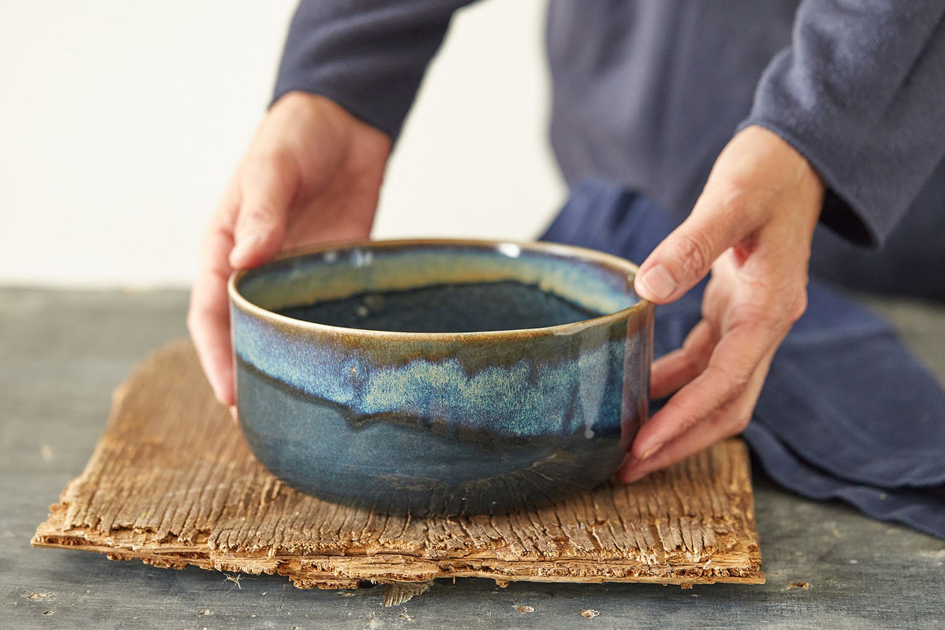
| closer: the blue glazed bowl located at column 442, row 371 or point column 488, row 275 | The blue glazed bowl located at column 442, row 371 |
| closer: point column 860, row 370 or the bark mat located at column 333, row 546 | The bark mat located at column 333, row 546 |
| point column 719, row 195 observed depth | 25.4 inches |
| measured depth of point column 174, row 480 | 26.0 inches |
